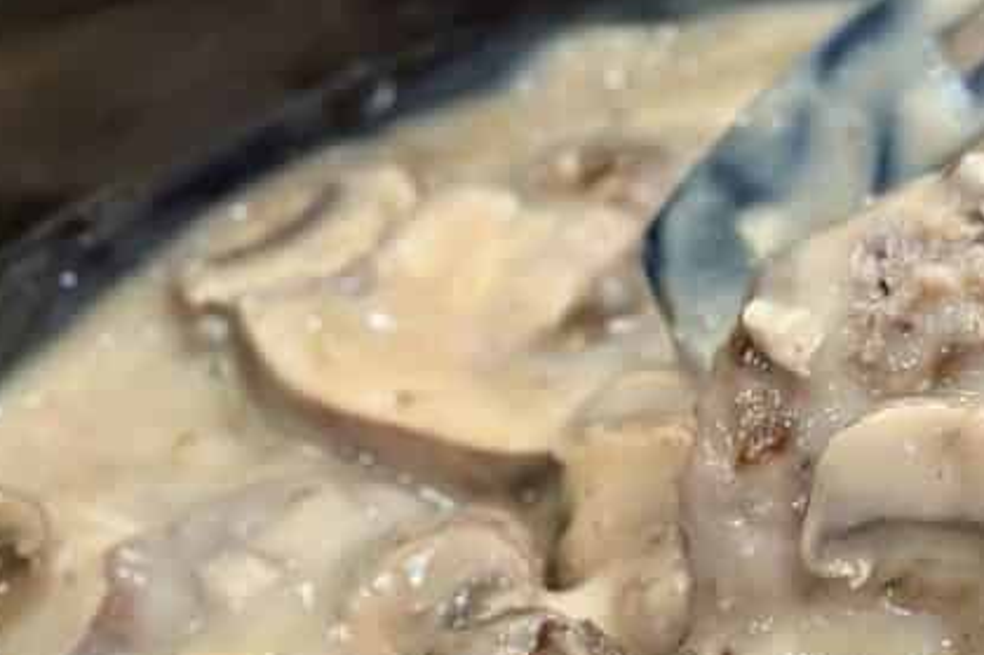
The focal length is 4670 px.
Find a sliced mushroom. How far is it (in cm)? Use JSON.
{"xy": [449, 334], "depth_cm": 48.9}
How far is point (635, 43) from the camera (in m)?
0.524
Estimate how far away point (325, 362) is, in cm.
48.6
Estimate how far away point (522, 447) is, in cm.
47.6
